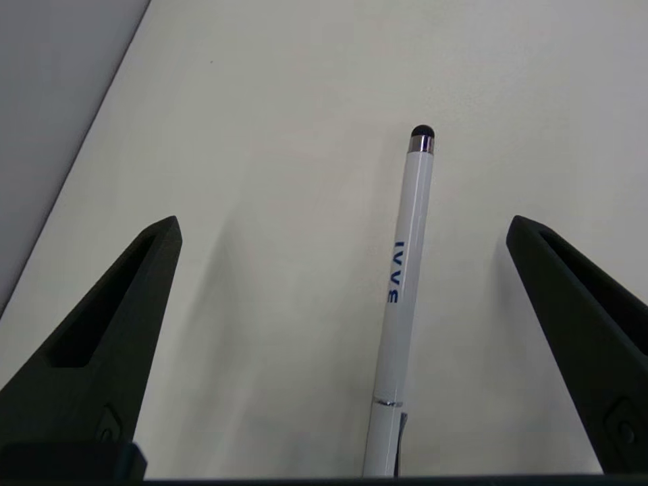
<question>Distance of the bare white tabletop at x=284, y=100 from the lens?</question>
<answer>16.7 cm</answer>
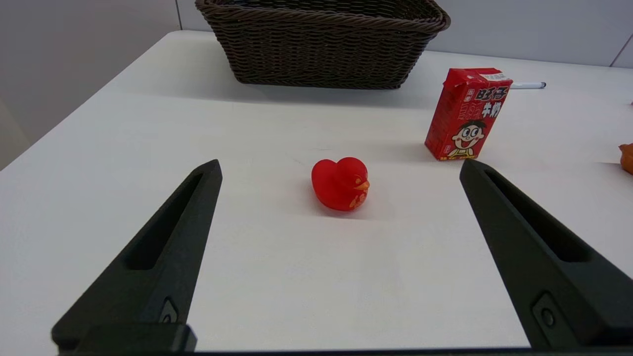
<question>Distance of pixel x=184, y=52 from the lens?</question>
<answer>49.8 cm</answer>
